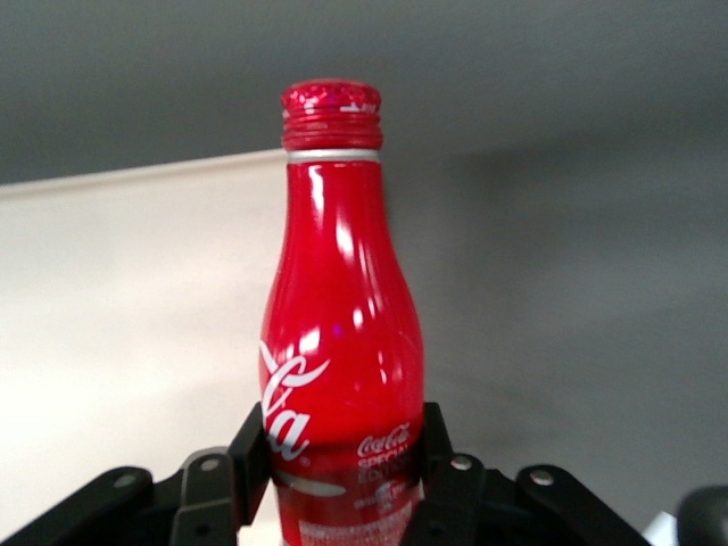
Q1. Point to the bottle, then give the depth in centimetres. Answer in JSON.
A1. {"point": [342, 331], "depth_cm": 11.5}

Q2. Camera-to-spot at [696, 84] range in centimetres? Answer in JSON.
A2. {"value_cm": 23.1}

